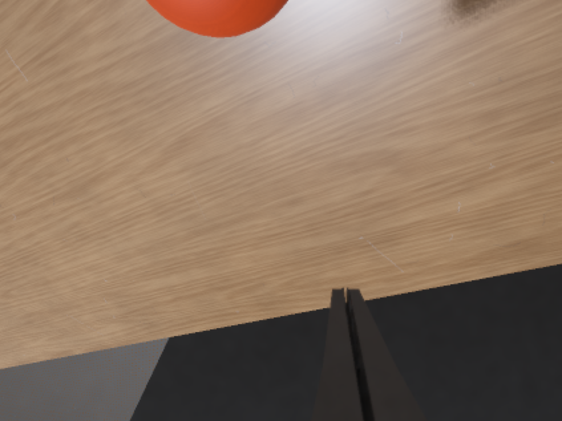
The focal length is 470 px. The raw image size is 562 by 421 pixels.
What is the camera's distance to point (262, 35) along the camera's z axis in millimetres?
249

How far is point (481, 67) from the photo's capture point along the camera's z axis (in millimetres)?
232

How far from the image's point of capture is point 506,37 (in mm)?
220

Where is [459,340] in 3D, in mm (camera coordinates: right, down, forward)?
(226, 165, 578)

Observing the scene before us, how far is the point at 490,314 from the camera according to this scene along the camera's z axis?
0.581 metres

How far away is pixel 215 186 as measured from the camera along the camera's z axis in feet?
1.078

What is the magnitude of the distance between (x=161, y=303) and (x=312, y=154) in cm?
23.9

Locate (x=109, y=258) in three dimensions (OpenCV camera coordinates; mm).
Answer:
(-151, 42, 416)

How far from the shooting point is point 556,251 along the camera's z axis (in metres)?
0.296

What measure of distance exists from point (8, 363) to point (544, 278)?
2.328ft

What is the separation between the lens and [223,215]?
1.136 feet

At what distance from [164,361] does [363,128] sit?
2.454 feet

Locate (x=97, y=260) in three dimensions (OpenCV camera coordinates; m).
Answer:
(-0.164, 0.045, 0.423)

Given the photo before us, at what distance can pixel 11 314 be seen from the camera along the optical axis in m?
0.531

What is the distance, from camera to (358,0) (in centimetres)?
22.6
